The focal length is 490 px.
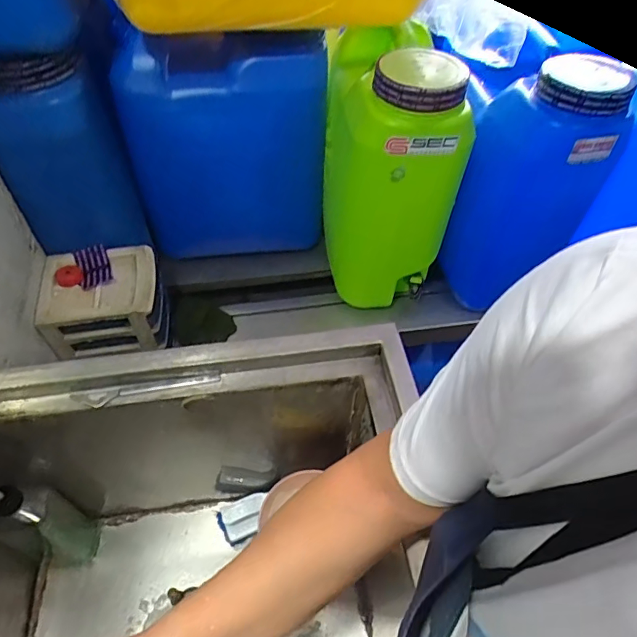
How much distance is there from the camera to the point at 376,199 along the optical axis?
0.751m

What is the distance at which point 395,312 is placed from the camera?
3.233 feet

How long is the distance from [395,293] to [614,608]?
82.4 cm

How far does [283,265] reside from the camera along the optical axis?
1.048 m

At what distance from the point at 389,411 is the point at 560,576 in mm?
358

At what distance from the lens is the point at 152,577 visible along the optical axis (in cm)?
81.6

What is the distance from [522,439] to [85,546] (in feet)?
2.697

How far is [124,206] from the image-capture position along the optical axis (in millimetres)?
859

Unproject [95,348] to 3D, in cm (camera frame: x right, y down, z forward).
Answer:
(-36.1, 4.9, 80.2)

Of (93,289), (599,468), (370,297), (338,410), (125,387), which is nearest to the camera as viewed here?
(599,468)

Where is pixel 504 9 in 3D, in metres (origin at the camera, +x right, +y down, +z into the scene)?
(0.293, -0.488, 0.782)

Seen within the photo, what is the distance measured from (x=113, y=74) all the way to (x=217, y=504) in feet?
2.372

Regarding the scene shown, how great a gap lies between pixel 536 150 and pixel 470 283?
11.68 inches

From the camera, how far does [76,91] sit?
677mm

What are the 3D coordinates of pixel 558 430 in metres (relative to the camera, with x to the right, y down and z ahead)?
(0.109, 0.051, 0.224)

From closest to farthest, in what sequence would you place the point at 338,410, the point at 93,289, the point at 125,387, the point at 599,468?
the point at 599,468
the point at 125,387
the point at 338,410
the point at 93,289

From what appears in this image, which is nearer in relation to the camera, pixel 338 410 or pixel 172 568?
pixel 338 410

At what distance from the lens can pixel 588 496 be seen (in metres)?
0.212

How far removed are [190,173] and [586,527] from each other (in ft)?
2.740

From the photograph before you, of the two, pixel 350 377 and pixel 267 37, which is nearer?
pixel 350 377

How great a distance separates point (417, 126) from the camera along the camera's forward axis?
642mm

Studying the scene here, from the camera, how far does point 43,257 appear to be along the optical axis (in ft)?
2.517

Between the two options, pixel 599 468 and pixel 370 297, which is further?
pixel 370 297
